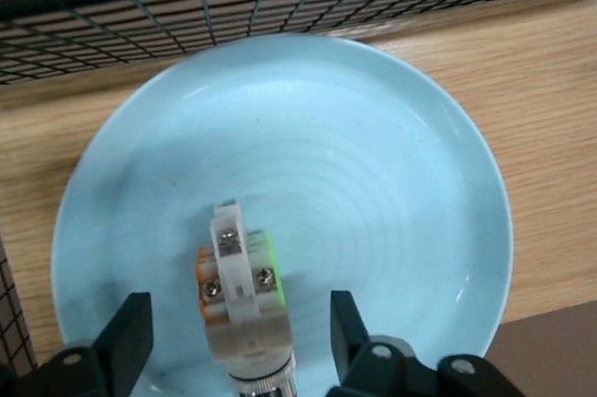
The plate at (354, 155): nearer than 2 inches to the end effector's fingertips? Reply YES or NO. NO
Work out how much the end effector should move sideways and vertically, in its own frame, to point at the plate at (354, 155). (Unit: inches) Shift 1.9 inches to the right and 2.3 inches up.
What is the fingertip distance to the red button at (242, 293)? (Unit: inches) It's 0.6 inches.
